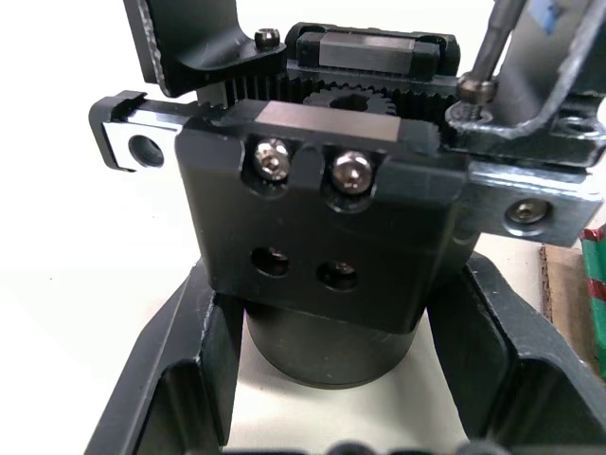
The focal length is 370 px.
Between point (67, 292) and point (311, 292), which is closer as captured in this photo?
point (311, 292)

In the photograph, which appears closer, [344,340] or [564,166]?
[564,166]

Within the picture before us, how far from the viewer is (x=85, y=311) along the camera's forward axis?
10.1 centimetres

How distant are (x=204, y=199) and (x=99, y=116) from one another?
0.082ft

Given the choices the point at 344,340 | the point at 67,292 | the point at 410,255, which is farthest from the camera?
the point at 67,292

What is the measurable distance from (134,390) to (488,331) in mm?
57

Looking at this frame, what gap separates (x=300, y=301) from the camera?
6.4 cm

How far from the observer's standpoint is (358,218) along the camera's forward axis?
54mm

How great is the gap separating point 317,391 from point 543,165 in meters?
0.069

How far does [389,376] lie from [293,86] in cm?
7.2

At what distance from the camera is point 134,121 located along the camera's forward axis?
0.206 feet

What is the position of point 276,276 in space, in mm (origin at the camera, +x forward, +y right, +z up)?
(62, -4, -9)

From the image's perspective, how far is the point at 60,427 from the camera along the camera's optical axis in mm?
81

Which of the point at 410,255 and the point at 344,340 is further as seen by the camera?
the point at 344,340

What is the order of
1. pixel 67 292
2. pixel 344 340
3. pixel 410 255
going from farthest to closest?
pixel 67 292 → pixel 344 340 → pixel 410 255

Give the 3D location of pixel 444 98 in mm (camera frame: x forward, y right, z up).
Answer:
(66, 26, 22)

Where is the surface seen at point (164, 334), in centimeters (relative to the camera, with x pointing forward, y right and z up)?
(6.1, -2.3, -1.9)

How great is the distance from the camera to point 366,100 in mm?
65

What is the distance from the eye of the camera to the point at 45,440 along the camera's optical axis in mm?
79

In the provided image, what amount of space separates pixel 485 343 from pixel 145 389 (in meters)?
0.055

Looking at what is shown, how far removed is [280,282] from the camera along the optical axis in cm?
6.2

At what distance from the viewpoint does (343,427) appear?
0.086 metres

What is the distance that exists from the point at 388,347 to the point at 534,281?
0.061 meters
